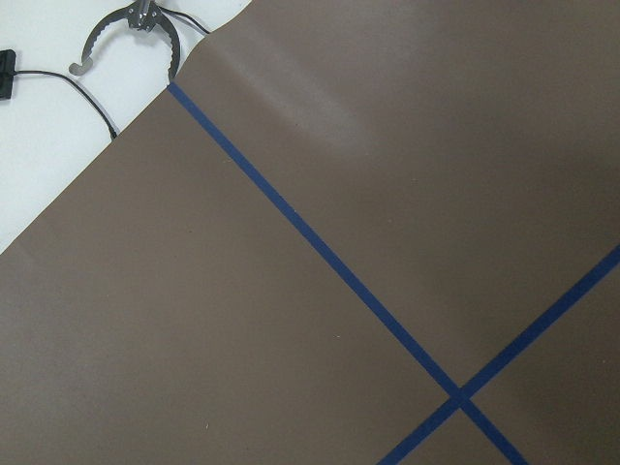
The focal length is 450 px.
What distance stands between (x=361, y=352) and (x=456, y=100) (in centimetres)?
23.4

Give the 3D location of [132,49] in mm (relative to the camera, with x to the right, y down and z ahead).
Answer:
(-240, -249, 606)

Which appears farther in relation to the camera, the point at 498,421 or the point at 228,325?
the point at 228,325

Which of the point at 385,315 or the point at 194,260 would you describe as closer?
the point at 385,315

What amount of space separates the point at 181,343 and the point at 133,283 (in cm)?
7.8

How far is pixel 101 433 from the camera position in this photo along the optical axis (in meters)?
0.42

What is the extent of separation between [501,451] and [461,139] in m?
0.25

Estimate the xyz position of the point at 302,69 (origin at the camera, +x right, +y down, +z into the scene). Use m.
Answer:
(-0.007, -0.159, 0.432)

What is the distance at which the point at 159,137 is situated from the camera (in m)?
0.46

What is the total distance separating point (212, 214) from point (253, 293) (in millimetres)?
86

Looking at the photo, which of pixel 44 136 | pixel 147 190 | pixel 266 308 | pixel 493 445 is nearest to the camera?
pixel 493 445

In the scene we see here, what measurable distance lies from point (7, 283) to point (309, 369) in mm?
334

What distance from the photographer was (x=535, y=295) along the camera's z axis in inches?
14.10

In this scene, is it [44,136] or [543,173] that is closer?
[543,173]

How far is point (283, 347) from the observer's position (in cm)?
39.7

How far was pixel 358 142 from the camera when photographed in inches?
16.09

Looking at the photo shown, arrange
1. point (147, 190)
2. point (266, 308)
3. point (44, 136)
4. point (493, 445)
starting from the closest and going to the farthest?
point (493, 445), point (266, 308), point (147, 190), point (44, 136)

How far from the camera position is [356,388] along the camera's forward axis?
1.240ft

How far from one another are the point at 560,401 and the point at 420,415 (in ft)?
0.35

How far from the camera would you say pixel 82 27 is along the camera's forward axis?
2.080 ft

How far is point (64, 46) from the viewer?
63.5cm

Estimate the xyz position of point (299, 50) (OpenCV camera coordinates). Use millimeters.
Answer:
(-10, -178, 435)

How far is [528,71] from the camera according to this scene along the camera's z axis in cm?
38.5
